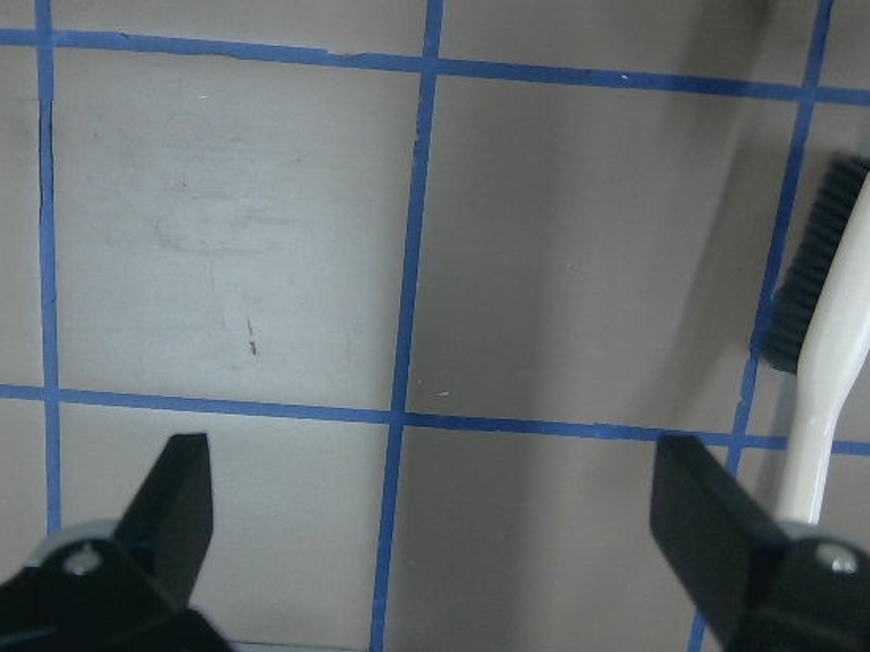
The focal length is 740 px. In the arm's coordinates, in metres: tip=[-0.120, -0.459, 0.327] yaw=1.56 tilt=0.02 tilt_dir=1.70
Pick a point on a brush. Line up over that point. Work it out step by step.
Brush: at (815, 339)
Where the gripper would land: (395, 233)
Offset right in the image ≈ 0.248 m
Offset up in the image ≈ -0.059 m
Image right, in the arm's axes = (cos(yaw), sin(yaw)) = (cos(1.56), sin(1.56)) = (0.011, 1.000)
Image up, in the arm's axes = (-sin(yaw), cos(yaw)) = (-1.000, 0.011)
Move = offset right × image right + offset up × image up = 0.248 × (0.011, 1.000) + (-0.059) × (-1.000, 0.011) = (0.062, 0.247) m
Goal = tip + move = (-0.120, -0.459) + (0.062, 0.247) = (-0.058, -0.212) m
Distance to move = √(0.062² + 0.247²) = 0.255 m
Lined up to begin with (within 0.02 m)? 0.255 ≥ 0.02, so no
